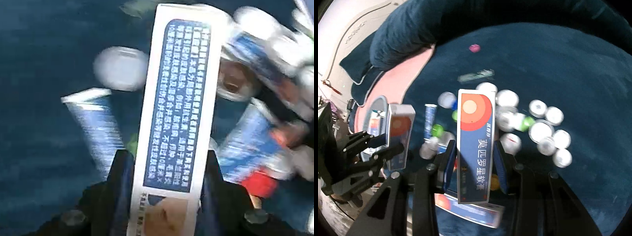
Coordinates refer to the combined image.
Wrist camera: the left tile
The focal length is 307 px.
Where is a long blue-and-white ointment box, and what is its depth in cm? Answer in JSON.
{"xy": [170, 130], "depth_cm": 11.6}
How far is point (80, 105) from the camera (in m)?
0.262
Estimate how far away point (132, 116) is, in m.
0.258
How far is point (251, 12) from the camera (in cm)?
30.8
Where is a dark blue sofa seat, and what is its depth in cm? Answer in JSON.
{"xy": [21, 30], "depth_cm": 31.0}
